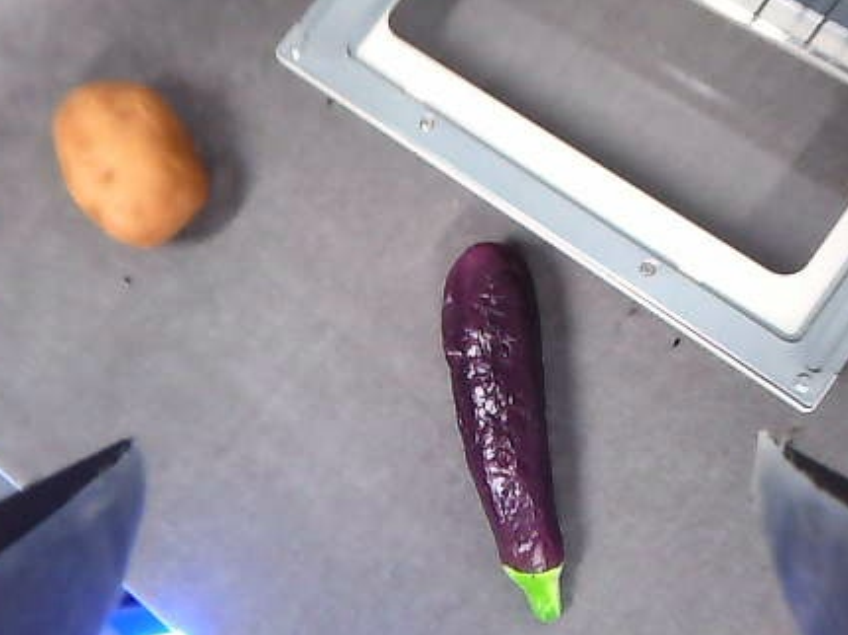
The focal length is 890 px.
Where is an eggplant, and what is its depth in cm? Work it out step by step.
Position in the image: (492, 338)
Edge pixels: (481, 243), (518, 584)
Size in the image = sqrt((518 - 481)^2 + (584 - 243)^2) = 343 px
Physical size: about 15.5 cm
Distance = focal length * physical size / size in the image = 890 * 15.5 / 343 = 40.2 cm
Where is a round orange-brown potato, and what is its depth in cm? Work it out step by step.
Position in the image: (133, 166)
Edge pixels: (89, 83), (167, 239)
Size in the image = sqrt((167 - 89)^2 + (239 - 83)^2) = 174 px
Physical size: about 8.7 cm
Distance = focal length * physical size / size in the image = 890 * 8.7 / 174 = 44.5 cm
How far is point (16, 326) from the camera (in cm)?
47.4
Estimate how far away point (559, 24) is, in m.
0.455
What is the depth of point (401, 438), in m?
0.431
